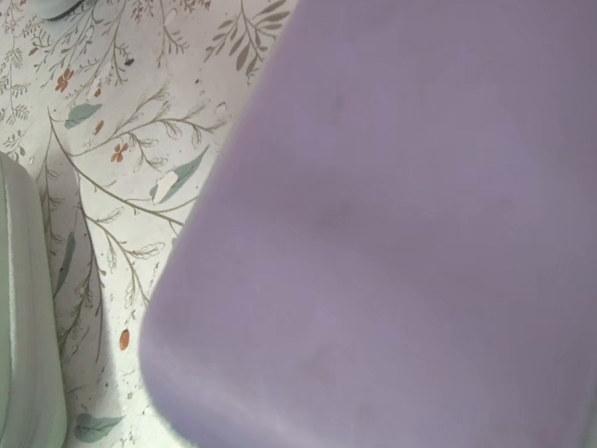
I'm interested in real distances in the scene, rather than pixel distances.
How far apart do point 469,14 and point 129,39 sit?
0.733 feet

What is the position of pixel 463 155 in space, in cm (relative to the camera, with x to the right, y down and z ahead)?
(3.3, -1.3, 9.6)

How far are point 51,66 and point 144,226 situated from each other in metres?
0.20

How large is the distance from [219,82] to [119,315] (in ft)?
0.38

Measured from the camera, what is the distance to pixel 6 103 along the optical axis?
0.31m

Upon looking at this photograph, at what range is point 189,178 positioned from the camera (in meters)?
0.19

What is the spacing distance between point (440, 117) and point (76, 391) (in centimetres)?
16.3

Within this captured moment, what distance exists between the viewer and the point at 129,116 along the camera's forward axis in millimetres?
231

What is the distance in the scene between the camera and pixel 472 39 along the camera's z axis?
109 mm

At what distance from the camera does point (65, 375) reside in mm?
167

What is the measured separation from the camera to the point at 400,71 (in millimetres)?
105

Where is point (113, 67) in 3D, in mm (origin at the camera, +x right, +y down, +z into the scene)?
(-118, -91, 261)

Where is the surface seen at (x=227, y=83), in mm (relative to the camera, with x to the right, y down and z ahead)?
(-35, -62, 207)

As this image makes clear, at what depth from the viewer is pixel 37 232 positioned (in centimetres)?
19.7

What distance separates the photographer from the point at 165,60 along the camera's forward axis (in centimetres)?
23.9

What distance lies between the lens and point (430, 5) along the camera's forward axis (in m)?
0.11
